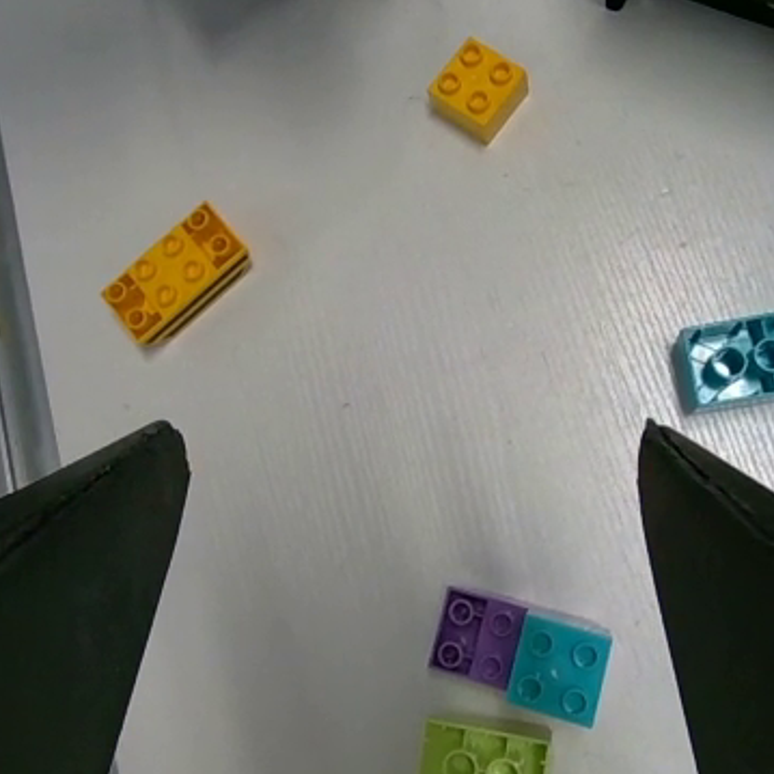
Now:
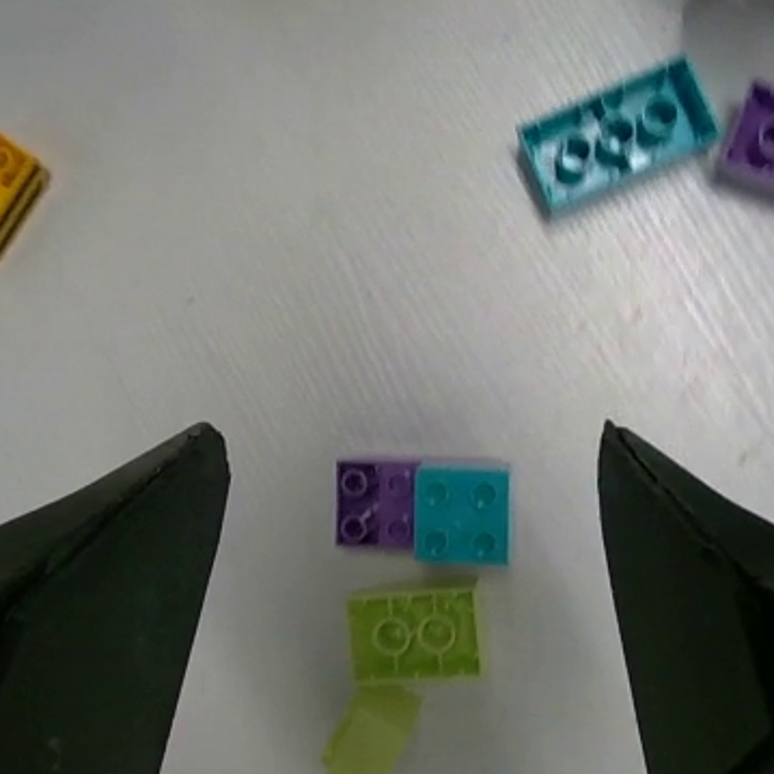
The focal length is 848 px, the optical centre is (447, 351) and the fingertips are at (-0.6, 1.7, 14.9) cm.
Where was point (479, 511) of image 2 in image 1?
[578, 670]
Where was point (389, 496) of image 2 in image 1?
[490, 633]
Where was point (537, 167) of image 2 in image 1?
[692, 365]
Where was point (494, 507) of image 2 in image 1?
[593, 670]
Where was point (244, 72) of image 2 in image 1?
[445, 219]
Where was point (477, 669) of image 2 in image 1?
out of view
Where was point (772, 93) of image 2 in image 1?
out of view
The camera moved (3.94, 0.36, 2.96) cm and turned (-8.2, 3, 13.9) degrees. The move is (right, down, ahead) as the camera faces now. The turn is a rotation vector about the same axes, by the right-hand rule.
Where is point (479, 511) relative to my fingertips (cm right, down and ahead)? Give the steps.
Match in image 1: (578, 670)
Lens distortion: small
With the camera's turn undone = (578, 670) rotated by (8.2, -3, -13.9) degrees = (584, 504)
Parallax in x = 584 − 479 = 105 px
Pixels from centre = 584 − 447 = 137 px
Depth = (focal length × move right − pixels from centre × move ahead) ÷ parallax = (848 × 3.94 − 137 × 2.96) ÷ 105 = (3341.12 − 405.52) ÷ 105 = 2935.6 ÷ 105 = 28.0 cm
Right of the camera = (x − centre x) × depth ÷ focal length = (479 − 447) × 28.0 ÷ 848 = 1.1 cm
Down from the camera = (y − centre y) × depth ÷ focal length = (511 − 351) × 28.0 ÷ 848 = 5.3 cm
From the fingertips = (right, down, depth) − fingertips = (1.1, 5.3, 28.0) − (-0.6, 1.7, 14.9) = (1.7, 3.6, 13.1) cm
Would the fingertips close on that exact spot? no
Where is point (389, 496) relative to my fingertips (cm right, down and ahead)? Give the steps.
Match in image 1: (490, 633)
Lens distortion: small
With the camera's turn undone = (490, 633) rotated by (8.2, -3, -13.9) degrees = (495, 492)
Parallax in x = 495 − 389 = 106 px
Pixels from centre = 495 − 447 = 48 px
Depth = (focal length × move right − pixels from centre × move ahead) ÷ parallax = (848 × 3.94 − 48 × 2.96) ÷ 106 = (3341.12 − 142.08) ÷ 106 = 3199.04 ÷ 106 = 30.2 cm
Right of the camera = (x − centre x) × depth ÷ focal length = (389 − 447) × 30.2 ÷ 848 = -2.1 cm
Down from the camera = (y − centre y) × depth ÷ focal length = (496 − 351) × 30.2 ÷ 848 = 5.2 cm
From the fingertips = (right, down, depth) − fingertips = (-2.1, 5.2, 30.2) − (-0.6, 1.7, 14.9) = (-1.5, 3.5, 15.3) cm
Would the fingertips close on that exact spot? no
